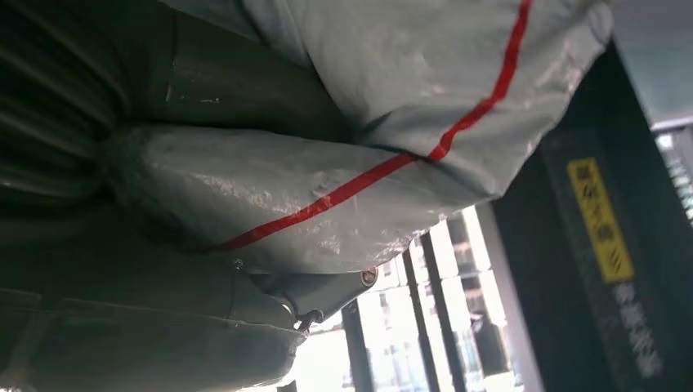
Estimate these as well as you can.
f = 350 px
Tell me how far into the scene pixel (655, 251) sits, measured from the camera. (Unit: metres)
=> 0.246
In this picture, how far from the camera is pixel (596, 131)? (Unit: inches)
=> 10.6
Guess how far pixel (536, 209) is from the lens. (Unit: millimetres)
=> 259
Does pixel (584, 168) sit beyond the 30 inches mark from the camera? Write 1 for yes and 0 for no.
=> 0
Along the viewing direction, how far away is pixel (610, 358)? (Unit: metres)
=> 0.230
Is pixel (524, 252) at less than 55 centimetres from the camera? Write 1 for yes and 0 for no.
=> 1
